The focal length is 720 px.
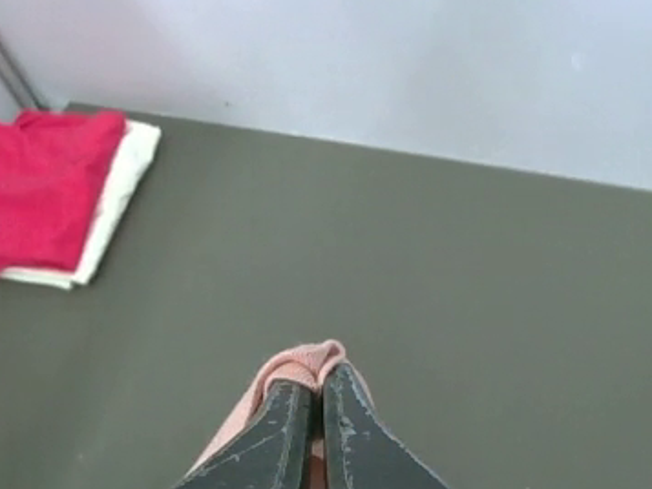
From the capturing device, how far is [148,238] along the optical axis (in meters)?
0.897

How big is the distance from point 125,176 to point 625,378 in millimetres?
636

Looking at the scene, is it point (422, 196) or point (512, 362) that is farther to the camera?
point (422, 196)

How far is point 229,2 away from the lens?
2.703ft

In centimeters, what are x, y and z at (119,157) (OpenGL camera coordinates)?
(-26.5, 11.1, -92.8)

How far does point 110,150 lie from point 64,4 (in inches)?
7.58

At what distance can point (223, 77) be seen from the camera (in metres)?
0.928

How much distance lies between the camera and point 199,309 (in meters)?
0.818

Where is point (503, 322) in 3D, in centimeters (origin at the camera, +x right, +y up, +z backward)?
(18.5, -8.2, -74.4)

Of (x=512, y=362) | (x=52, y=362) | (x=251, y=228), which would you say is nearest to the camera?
(x=512, y=362)

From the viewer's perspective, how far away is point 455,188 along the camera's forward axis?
0.863 m

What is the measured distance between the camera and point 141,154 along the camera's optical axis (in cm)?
94.5

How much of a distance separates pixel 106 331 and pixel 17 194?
8.75 inches

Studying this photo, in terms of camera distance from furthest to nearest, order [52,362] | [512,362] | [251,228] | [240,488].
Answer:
[251,228]
[52,362]
[512,362]
[240,488]

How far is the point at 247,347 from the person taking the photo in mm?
777

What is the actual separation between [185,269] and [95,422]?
20.5cm

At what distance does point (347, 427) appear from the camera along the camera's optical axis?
0.340 ft

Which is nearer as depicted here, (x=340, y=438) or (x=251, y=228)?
(x=340, y=438)

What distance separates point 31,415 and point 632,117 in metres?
0.716

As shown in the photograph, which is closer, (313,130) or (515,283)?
(515,283)

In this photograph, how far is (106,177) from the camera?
910 mm

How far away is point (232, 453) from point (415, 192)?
791 millimetres

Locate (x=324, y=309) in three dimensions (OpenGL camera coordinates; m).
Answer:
(-0.002, -0.072, -0.790)
